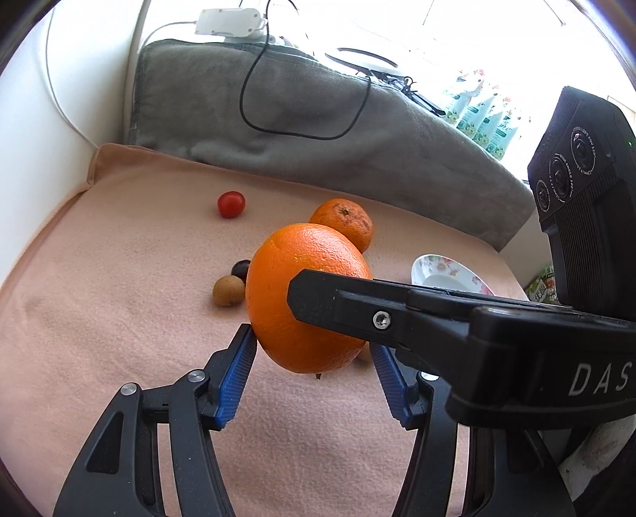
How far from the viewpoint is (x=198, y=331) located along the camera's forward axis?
0.541 ft

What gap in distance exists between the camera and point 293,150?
30.9cm

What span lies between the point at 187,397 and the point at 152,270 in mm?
163

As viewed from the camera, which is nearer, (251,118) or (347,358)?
(347,358)

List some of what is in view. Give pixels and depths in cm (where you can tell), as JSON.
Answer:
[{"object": "big orange", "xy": [273, 292], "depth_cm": 9.8}, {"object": "window sill", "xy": [424, 63]}, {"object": "grey cushion", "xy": [318, 119], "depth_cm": 28.7}]

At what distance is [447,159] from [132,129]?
0.50 metres

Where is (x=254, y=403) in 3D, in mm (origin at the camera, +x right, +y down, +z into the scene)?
(-39, 92, 141)

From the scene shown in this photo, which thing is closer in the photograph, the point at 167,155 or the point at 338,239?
the point at 338,239

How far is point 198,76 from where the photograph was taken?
0.23 metres

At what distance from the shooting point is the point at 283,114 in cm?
27.5

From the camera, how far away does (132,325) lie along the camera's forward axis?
0.14 m

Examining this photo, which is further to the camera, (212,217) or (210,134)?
(210,134)

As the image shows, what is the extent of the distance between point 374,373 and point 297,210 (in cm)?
22.5

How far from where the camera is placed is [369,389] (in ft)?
0.56

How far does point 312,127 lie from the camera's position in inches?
11.54

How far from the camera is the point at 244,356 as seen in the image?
0.10 meters

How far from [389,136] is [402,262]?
0.18m

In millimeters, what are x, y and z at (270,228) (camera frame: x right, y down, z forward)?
(-49, -42, 278)
